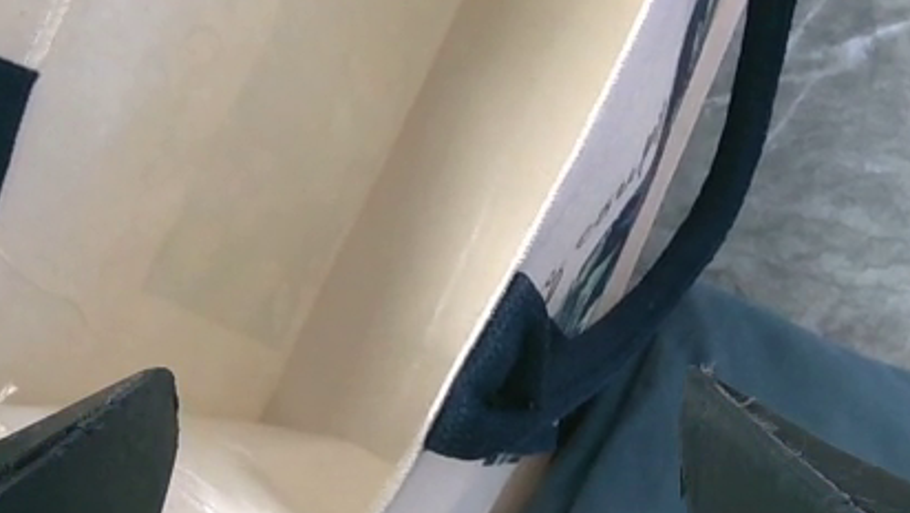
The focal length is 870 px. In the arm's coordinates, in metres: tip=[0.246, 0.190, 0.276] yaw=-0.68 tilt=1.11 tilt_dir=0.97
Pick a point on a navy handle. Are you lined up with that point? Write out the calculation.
Navy handle: pixel (526, 377)
Spot straight below the gripper: (436, 400)
Error right in the picture: about 0.016 m
Error up in the picture: about 0.005 m
Picture right, in the arm's axes = (cos(yaw), sin(yaw)) = (cos(-0.68), sin(-0.68)) = (0.778, -0.629)
Picture up, in the arm's axes = (-sin(yaw), cos(yaw)) = (0.629, 0.778)
Move = error right * picture right + error up * picture up = 0.016 * (0.778, -0.629) + 0.005 * (0.629, 0.778) = (0.016, -0.006) m
Goal = tip + move = (0.246, 0.190) + (0.016, -0.006) = (0.262, 0.184) m
Distance to move = sqrt(0.016^2 + (-0.006)^2) = 0.017 m
Lined up (within 0.02 m)? 0.017 < 0.02, so yes
